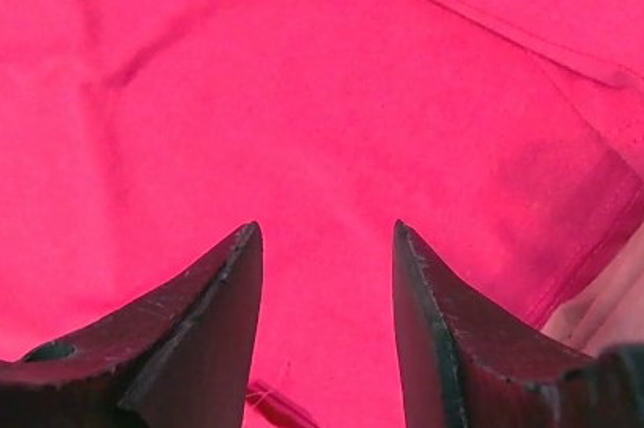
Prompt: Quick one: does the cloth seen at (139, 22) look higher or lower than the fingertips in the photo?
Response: higher

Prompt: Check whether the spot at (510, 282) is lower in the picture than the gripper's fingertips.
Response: yes

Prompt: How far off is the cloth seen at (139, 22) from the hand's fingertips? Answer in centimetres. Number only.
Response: 15.7

